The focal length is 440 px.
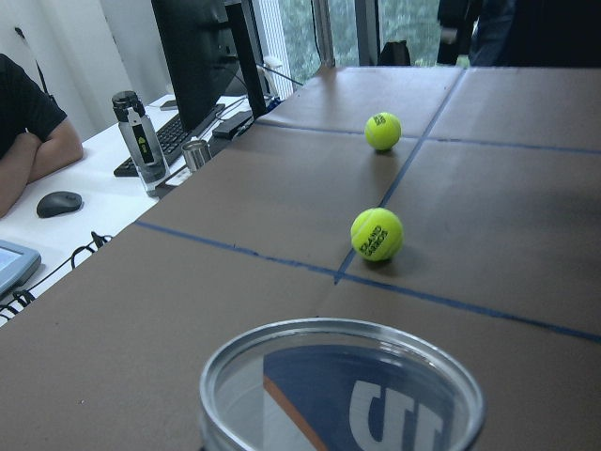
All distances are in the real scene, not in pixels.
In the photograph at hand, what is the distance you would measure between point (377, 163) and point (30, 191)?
0.931 m

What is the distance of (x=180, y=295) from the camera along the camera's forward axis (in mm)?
594

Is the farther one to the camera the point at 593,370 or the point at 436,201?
the point at 436,201

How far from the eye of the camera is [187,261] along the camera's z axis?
2.136 ft

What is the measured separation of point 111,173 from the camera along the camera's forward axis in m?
1.167

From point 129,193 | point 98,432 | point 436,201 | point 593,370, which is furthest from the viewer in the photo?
point 129,193

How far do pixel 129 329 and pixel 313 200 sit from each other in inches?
13.64

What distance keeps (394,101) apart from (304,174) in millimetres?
357

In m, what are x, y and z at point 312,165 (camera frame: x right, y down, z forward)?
(0.021, -0.119, 0.832)

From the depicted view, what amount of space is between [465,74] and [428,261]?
0.709 m

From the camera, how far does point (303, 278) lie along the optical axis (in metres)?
0.586

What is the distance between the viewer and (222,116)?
1336 mm

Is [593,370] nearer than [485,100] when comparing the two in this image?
Yes

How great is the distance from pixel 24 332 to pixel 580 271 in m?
0.711

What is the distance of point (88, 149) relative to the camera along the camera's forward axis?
132.7cm

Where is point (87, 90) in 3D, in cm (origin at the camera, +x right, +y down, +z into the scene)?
(-110.3, -71.1, 225.7)

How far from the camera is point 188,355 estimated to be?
0.507m

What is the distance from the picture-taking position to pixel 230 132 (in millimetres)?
1176

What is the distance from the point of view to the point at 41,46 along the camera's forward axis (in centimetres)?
211.6

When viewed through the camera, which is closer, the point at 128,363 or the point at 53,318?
the point at 128,363

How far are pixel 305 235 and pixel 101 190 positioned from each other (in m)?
0.678

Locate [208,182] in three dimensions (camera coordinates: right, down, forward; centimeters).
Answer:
(-17.9, -8.7, 84.3)

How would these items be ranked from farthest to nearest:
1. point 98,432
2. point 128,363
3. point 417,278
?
point 417,278
point 128,363
point 98,432
